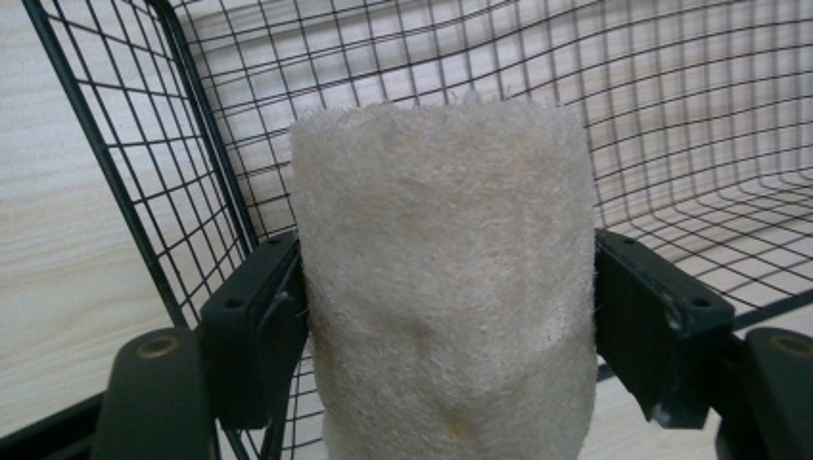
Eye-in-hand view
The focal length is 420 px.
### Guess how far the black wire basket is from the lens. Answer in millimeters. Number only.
206

